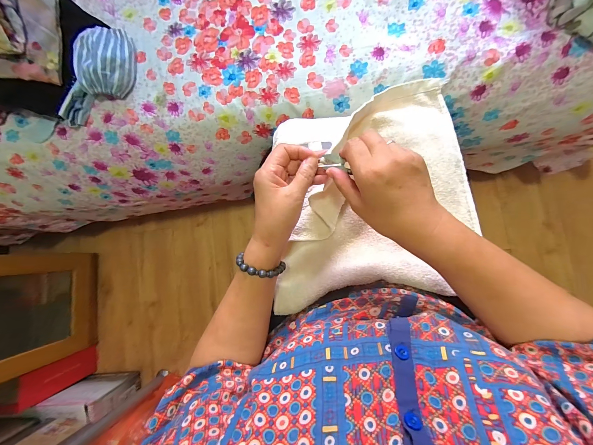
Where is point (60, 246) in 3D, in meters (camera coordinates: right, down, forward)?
(-0.972, 0.097, 1.052)

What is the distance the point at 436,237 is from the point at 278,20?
47.8 centimetres

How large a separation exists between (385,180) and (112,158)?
1.858ft

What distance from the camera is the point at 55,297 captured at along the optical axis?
3.300 feet

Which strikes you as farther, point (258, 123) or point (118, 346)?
point (118, 346)

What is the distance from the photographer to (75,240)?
1093 millimetres

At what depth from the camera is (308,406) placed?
20.9 centimetres

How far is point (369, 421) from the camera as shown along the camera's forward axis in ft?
0.670

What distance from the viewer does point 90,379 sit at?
0.952 meters

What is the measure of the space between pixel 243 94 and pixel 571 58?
54.6 centimetres

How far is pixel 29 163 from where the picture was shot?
1.789ft

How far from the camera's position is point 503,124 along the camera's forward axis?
488 mm

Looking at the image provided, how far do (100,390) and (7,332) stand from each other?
0.375m

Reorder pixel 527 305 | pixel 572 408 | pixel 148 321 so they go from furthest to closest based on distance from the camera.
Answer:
pixel 148 321 → pixel 527 305 → pixel 572 408

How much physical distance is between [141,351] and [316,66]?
1168 mm

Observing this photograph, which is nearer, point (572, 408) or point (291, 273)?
point (572, 408)

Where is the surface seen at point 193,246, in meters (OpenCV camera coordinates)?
(-0.403, 0.094, 1.000)

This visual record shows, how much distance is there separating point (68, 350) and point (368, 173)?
118.8 cm

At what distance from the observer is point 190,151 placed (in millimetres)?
535

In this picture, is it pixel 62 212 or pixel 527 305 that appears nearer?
pixel 527 305

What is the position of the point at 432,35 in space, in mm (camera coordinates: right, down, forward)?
(229, -316, 433)

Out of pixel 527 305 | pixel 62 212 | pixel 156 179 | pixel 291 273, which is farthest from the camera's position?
pixel 62 212

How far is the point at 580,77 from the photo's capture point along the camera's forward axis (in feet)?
1.387
